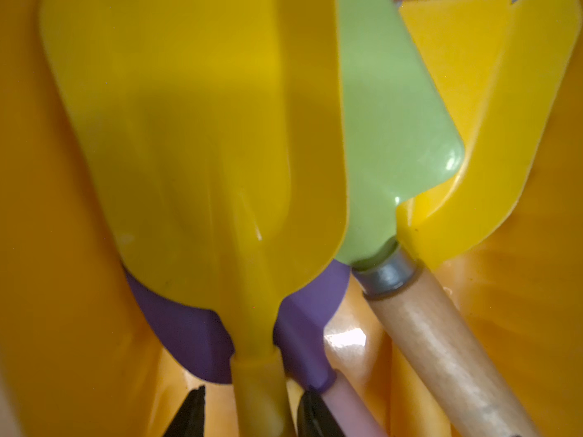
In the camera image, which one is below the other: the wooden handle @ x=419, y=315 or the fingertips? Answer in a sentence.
The fingertips appear below the wooden handle @ x=419, y=315 in the camera image.
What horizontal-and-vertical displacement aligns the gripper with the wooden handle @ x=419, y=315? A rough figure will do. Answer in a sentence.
Centering the claw on the wooden handle @ x=419, y=315 means moving it 5 cm to the right and 3 cm up.
